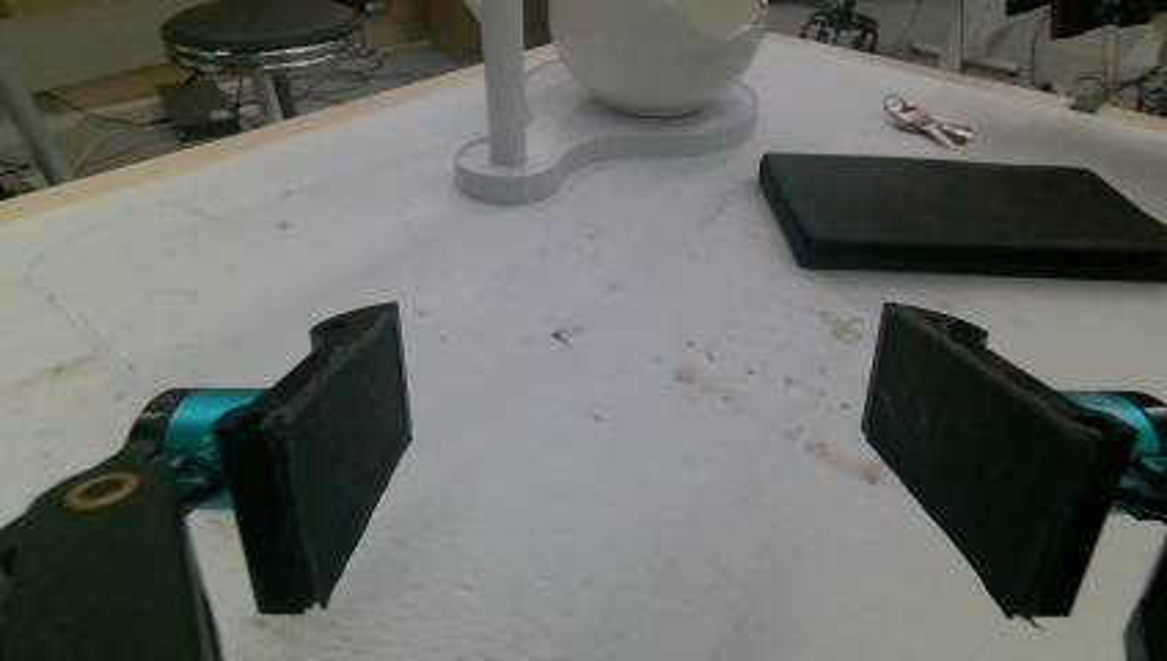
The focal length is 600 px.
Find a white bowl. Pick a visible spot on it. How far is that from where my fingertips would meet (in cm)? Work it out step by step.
Where the fingertips would meet: pixel (634, 370), depth ~ 11.4 cm
White bowl: pixel (659, 53), depth ~ 33.6 cm
Ahead = object depth - fingertip depth = 33.6 - 11.4 = 22.2 cm
Right of the fingertips ~ 3.3 cm
Down from the fingertips ~ -16.4 cm
Total distance = sqrt(ahead**2 + right**2 + down**2) = sqrt(22.2**2 + 3.3**2 + (-16.4)**2) = 27.8 cm
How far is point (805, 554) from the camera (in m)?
0.170
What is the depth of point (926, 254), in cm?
27.5
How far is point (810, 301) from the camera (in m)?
0.262
